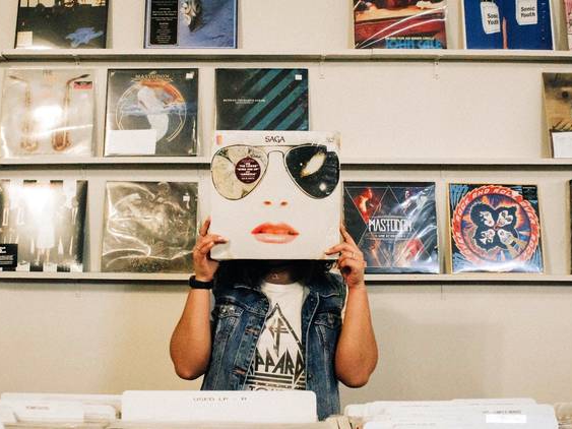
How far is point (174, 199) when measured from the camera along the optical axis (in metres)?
1.89

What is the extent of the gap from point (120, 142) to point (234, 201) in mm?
874

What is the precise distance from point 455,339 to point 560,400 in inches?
18.0

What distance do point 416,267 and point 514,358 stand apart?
20.6 inches

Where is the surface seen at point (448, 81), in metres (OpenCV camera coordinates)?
(0.66, -0.54, 1.96)

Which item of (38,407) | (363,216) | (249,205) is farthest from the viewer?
(363,216)

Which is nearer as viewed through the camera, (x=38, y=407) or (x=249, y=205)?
(x=38, y=407)

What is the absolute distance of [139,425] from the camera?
68 centimetres

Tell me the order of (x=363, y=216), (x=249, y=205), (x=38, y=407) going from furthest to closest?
(x=363, y=216)
(x=249, y=205)
(x=38, y=407)

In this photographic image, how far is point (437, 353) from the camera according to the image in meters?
1.87

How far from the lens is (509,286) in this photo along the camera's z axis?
1888 mm

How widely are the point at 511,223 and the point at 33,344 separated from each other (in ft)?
6.34

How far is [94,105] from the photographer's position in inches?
76.6

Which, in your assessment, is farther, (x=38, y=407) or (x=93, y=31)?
(x=93, y=31)

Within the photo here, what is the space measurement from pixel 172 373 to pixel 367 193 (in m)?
1.04

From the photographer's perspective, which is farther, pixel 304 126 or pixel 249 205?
pixel 304 126

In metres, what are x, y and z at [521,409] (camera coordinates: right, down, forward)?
(0.34, 0.28, 0.68)

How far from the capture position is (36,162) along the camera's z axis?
6.09 feet

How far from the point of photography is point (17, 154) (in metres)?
1.89

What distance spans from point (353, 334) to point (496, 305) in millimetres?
888

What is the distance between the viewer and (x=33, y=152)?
1889 mm

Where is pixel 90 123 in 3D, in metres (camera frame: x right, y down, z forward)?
(-0.78, -0.37, 1.92)

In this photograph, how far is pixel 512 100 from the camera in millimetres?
1966
